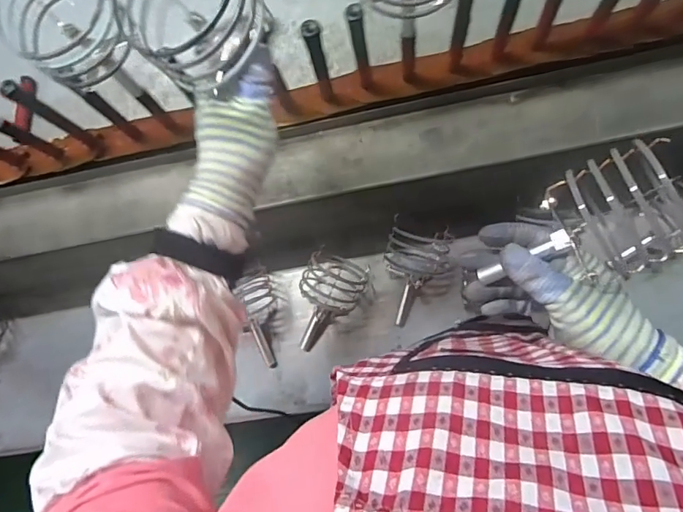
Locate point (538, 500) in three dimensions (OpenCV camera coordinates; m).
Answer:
(0.092, 0.114, 0.220)

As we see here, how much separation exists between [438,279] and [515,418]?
0.451m

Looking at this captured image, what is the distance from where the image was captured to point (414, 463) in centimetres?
24.4

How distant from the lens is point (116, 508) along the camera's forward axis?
267mm

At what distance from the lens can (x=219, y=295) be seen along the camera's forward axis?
1.201ft

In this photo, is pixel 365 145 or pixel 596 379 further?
pixel 365 145

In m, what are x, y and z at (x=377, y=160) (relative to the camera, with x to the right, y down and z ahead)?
(0.045, -0.118, 0.587)

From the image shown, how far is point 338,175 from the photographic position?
59.1cm

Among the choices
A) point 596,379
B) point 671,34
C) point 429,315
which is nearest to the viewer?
point 596,379

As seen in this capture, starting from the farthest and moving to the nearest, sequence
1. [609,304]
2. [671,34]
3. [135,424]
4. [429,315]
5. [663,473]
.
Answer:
[429,315] → [671,34] → [609,304] → [135,424] → [663,473]

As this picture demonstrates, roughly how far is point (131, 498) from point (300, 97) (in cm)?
45.9

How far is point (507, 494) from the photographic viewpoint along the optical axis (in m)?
0.223

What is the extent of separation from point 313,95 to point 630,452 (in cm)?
48.6

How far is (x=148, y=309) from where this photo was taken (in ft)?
1.098

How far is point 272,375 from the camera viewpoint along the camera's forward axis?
735mm

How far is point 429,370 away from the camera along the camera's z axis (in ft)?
0.992

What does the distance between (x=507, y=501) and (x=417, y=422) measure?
2.39 inches

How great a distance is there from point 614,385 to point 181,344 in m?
0.283

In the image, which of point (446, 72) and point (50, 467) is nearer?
point (50, 467)

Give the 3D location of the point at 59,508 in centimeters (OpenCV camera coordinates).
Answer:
(-16.7, 14.9, 28.0)

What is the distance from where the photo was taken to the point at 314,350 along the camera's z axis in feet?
2.465

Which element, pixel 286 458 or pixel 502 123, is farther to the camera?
pixel 502 123

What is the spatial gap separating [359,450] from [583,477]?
0.368ft
